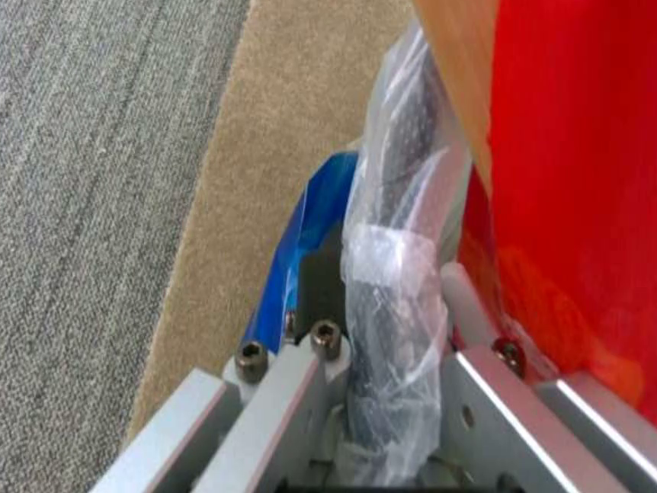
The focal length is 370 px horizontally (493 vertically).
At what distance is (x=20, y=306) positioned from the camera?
0.33 metres

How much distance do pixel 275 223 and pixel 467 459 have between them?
1.111 ft

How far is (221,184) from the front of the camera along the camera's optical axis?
0.41m

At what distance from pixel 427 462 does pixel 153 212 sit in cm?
36.4

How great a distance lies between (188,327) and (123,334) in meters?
0.06

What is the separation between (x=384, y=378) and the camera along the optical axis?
0.10 metres

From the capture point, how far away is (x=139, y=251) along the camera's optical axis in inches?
14.60

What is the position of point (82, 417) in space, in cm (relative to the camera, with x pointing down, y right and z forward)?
(11.6, -22.1, 32.3)

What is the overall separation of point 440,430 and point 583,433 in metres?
0.03

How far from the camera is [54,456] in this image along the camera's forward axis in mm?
311

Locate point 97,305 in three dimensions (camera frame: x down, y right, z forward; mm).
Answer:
(43, -224, 349)

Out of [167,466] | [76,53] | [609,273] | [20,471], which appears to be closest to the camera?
[167,466]

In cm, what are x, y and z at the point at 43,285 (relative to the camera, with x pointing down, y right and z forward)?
(2.8, -27.2, 34.3)

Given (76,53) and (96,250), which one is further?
(76,53)

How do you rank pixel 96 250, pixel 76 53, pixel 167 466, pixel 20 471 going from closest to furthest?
pixel 167 466 → pixel 20 471 → pixel 96 250 → pixel 76 53

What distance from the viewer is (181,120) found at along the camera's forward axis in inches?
16.46

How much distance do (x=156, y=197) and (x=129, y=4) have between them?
197 millimetres

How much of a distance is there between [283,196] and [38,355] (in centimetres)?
26.0

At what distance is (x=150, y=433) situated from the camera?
0.07m

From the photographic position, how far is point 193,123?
42.1 centimetres

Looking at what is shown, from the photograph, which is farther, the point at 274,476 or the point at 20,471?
the point at 20,471

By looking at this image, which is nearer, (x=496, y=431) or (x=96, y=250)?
(x=496, y=431)

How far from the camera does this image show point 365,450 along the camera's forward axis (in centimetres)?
9.8
